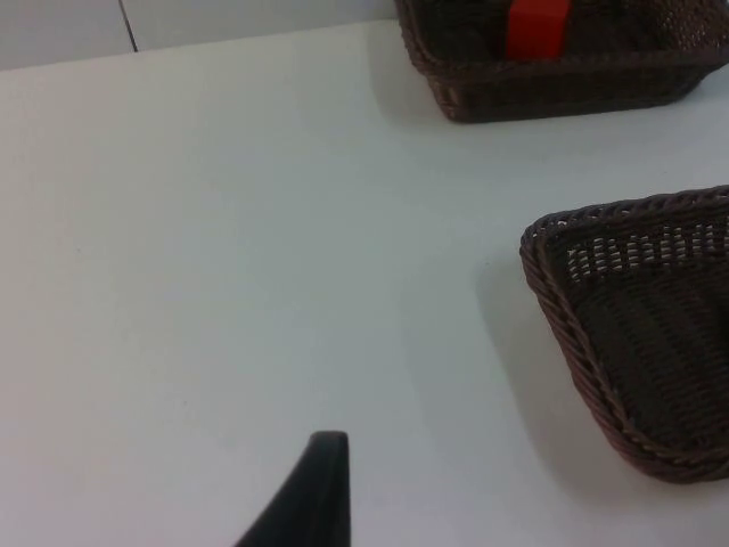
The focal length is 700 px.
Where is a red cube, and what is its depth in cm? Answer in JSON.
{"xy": [538, 22], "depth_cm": 62.6}
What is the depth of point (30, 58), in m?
0.709
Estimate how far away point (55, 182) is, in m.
0.598
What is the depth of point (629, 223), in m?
0.473
